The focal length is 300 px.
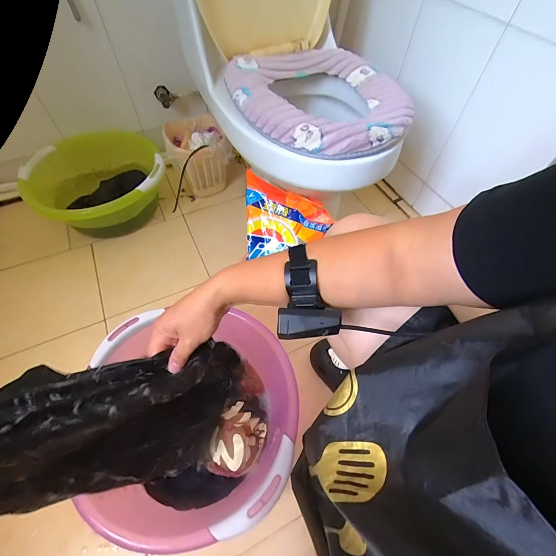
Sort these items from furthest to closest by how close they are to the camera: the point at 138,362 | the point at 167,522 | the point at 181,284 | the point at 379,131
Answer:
the point at 181,284 → the point at 379,131 → the point at 167,522 → the point at 138,362

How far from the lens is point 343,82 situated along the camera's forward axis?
29.64 inches

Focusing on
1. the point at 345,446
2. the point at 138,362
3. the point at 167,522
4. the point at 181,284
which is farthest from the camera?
the point at 181,284

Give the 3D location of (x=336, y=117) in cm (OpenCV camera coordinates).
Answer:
(17.8, -48.9, 90.8)

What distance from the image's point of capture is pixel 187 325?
1.119 feet

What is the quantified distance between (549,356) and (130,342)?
64.7 centimetres

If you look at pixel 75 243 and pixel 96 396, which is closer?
pixel 96 396

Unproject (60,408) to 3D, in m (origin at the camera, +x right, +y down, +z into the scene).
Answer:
(-0.207, 0.124, 0.283)

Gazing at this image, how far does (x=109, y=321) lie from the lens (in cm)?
81.3

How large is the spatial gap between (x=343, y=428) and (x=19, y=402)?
0.295 metres

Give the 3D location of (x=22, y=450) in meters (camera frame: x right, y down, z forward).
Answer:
(-0.217, 0.146, 0.252)

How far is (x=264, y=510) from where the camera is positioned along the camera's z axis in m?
0.442

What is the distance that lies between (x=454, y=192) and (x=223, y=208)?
790 millimetres

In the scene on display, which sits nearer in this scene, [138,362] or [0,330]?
[138,362]

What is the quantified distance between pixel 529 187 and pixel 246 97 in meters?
0.592

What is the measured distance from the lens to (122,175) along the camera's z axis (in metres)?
1.038

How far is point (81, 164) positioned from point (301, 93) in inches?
30.42

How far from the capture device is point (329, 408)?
280 mm

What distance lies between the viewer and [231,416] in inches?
22.96

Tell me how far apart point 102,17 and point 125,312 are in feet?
2.846

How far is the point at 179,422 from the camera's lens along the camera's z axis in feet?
1.643

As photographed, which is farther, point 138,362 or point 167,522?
point 167,522

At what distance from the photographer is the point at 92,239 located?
0.979m
